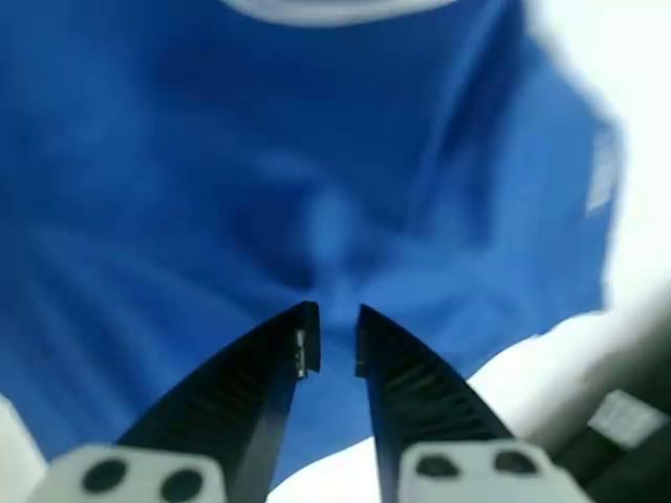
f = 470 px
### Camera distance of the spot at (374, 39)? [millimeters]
119

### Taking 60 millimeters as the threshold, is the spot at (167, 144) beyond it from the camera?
yep

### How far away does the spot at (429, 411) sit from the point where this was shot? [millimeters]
91

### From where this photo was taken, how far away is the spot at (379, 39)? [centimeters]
11.9

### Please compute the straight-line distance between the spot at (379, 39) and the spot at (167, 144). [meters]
0.061

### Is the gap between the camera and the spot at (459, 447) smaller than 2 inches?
nope

